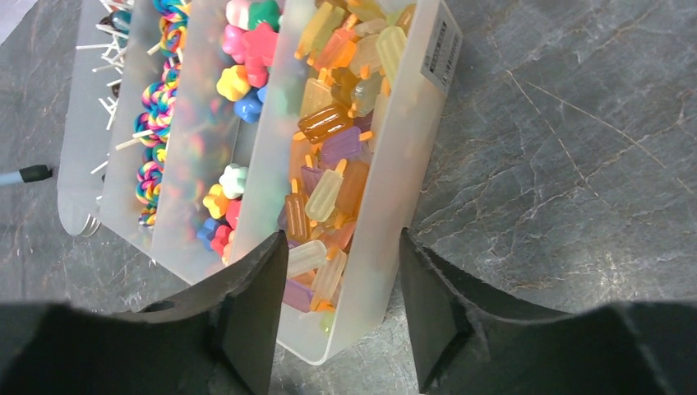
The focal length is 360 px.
Checking: how far is point (677, 231) from my camera right now? Tell me briefly. -> Depth: 13.6 cm.
Distance of point (403, 109) from the lens? Tell me briefly. -> Around 14.6 cm.
distance from camera to point (263, 160)? Answer in a sentence. -> The depth is 18.8 cm.
Depth estimate for point (362, 35), please. Tell me briefly. -> 16.9 cm from the camera.
How much extra depth does point (142, 177) have over point (554, 165)? Tell me briefly. -> Approximately 11.7 cm.
